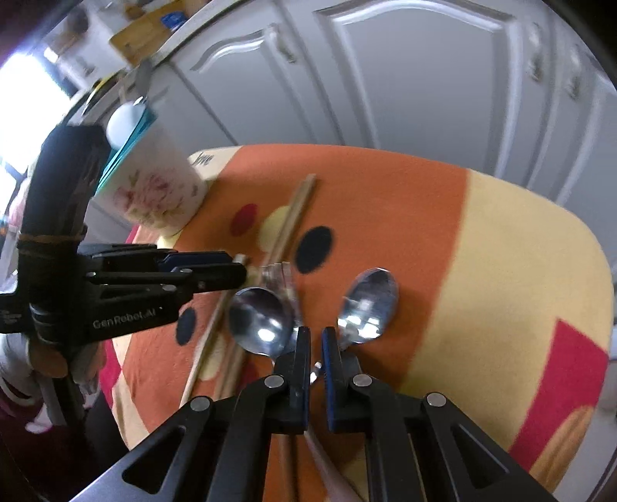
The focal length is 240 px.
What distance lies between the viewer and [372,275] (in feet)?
0.418

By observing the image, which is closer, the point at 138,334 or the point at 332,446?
the point at 332,446

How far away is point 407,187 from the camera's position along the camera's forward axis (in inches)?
6.12

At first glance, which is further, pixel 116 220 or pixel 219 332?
pixel 116 220

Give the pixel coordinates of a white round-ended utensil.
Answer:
(121, 121)

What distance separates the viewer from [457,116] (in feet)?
0.960

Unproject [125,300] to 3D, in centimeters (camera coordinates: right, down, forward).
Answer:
(-8.3, 1.2, 8.2)

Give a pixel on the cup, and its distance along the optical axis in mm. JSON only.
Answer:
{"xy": [154, 189], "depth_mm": 188}

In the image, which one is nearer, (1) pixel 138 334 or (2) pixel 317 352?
(2) pixel 317 352

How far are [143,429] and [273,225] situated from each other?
0.243 metres

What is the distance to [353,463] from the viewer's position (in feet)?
0.325

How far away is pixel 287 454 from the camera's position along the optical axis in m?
0.112

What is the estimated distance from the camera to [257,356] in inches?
5.79

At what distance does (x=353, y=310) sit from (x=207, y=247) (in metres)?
0.155

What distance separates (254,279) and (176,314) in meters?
0.072

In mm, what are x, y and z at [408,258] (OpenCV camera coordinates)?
(59, -10, 136)

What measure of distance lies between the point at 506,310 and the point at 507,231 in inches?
2.09

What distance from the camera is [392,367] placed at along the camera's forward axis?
0.379 ft

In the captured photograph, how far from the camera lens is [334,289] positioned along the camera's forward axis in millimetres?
146
